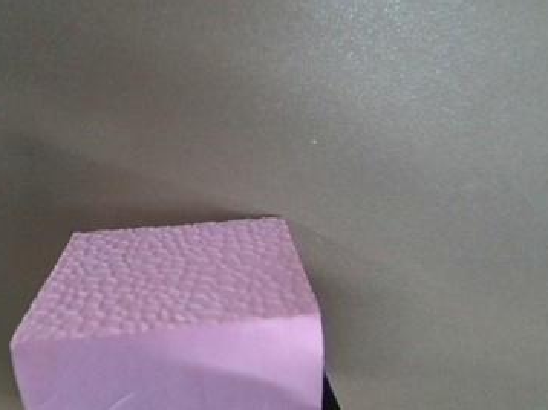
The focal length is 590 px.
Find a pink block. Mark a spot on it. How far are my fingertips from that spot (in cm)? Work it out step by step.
Where the fingertips would meet: pixel (192, 387), depth: about 16.4 cm
Pink block: pixel (169, 344), depth: about 10.6 cm
Ahead = object depth - fingertip depth = 10.6 - 16.4 = -5.8 cm
Right of the fingertips: about 0.0 cm
Down from the fingertips: about -2.9 cm
Total distance = sqrt(ahead^2 + right^2 + down^2) = sqrt((-5.8)^2 + 0.0^2 + (-2.9)^2) = 6.5 cm
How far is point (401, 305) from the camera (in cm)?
17.1
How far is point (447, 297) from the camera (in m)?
0.171
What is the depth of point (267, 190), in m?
0.161
